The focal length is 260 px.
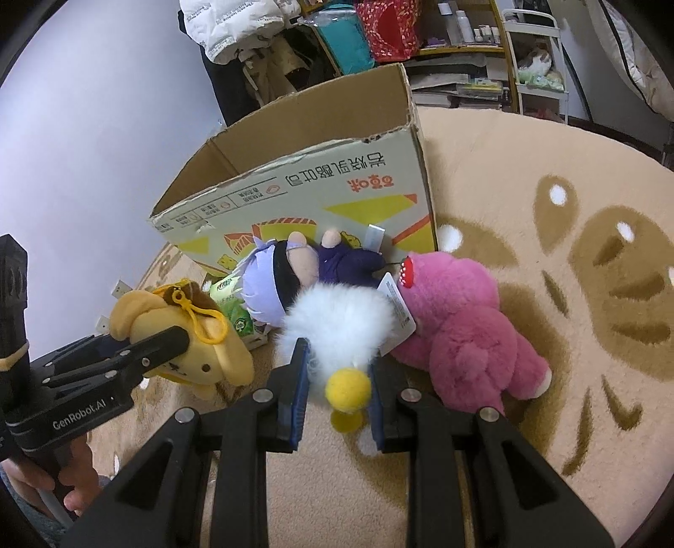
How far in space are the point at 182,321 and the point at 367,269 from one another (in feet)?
0.436

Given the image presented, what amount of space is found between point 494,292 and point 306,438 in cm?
15.8

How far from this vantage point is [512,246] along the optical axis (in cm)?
16.5

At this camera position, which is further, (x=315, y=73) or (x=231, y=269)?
(x=315, y=73)

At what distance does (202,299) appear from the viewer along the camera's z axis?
0.534 feet

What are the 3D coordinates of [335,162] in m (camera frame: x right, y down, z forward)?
(0.000, -0.060, 0.124)

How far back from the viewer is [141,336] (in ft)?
0.461

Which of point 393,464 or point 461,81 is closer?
point 393,464

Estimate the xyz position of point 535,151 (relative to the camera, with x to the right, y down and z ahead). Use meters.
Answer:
(0.223, -0.144, 0.200)

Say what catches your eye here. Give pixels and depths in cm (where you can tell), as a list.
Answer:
- pink bear plush (458, 332): 11.8 cm
- purple-haired doll (286, 274): 17.1 cm
- round beige rug (568, 261)

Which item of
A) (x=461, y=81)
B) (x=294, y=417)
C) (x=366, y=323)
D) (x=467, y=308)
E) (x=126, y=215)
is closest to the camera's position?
(x=294, y=417)

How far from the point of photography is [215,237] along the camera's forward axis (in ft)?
0.668

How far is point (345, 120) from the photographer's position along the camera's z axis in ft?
0.757

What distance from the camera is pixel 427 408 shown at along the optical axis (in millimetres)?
72

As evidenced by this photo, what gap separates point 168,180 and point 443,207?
4.094 feet

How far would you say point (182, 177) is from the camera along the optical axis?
23.7cm

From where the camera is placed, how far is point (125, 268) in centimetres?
93.7

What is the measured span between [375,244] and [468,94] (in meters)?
0.964
